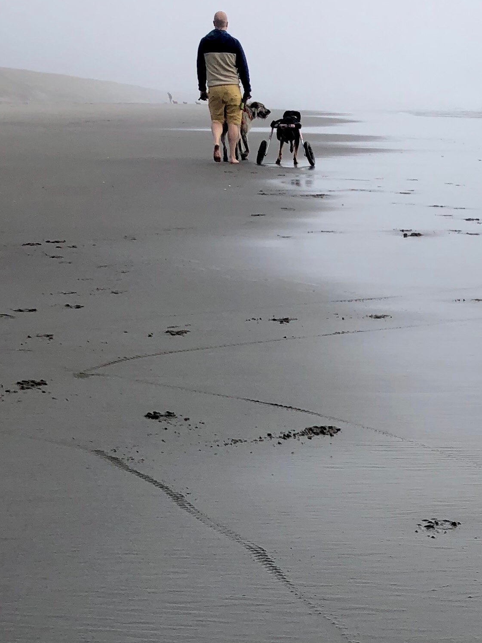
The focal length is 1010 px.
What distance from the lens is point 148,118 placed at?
102 feet

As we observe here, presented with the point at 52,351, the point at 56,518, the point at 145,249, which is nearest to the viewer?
the point at 56,518

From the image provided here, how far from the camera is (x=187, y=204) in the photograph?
845 centimetres

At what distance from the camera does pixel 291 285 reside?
5.17 meters

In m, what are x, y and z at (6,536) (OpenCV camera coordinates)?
(-0.50, 0.46, 2.22)

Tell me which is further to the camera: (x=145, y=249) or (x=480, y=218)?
(x=480, y=218)

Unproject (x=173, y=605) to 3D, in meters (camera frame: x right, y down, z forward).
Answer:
(-0.13, 0.53, 1.93)

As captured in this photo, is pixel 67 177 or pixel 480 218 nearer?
pixel 480 218

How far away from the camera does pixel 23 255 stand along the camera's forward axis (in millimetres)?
5828

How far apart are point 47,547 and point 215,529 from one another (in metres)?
0.36

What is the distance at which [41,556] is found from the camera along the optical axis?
2.13 meters

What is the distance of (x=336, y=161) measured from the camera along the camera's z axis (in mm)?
13948

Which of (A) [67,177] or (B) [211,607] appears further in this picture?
(A) [67,177]

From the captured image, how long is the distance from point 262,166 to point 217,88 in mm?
1104

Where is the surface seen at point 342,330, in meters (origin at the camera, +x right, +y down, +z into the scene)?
(0.43, 0.04, 4.26)

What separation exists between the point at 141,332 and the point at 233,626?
2362mm

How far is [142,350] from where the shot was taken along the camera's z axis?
152 inches

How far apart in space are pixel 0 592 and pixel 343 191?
826cm

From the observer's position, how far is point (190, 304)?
186 inches

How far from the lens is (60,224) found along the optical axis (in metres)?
7.09

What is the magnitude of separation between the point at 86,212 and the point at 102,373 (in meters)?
4.43

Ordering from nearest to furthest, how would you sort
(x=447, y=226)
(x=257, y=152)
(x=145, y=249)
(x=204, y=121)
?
(x=145, y=249) < (x=447, y=226) < (x=257, y=152) < (x=204, y=121)

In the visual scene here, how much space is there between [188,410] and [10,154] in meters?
10.8
